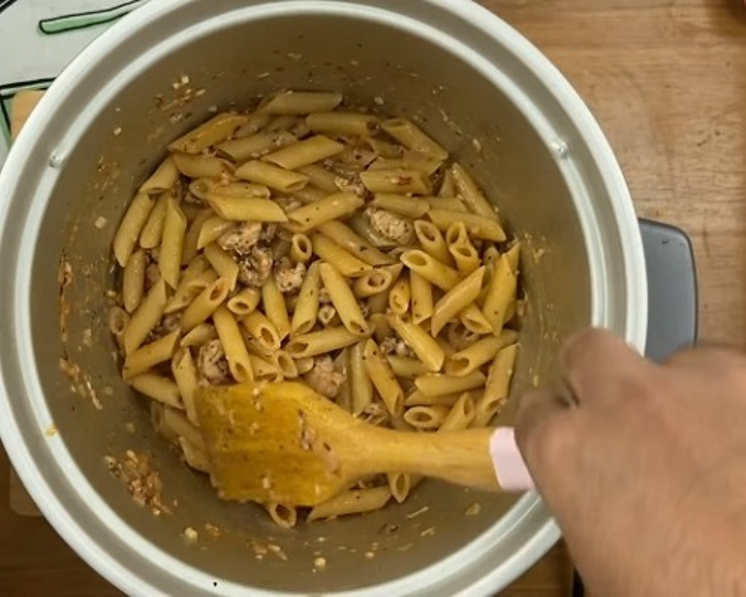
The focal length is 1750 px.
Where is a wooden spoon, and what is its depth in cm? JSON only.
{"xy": [321, 445], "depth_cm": 79.4}
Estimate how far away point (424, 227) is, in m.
0.842
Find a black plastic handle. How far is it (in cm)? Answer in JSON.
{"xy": [669, 290], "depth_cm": 78.3}
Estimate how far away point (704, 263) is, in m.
0.870
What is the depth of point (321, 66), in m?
0.831
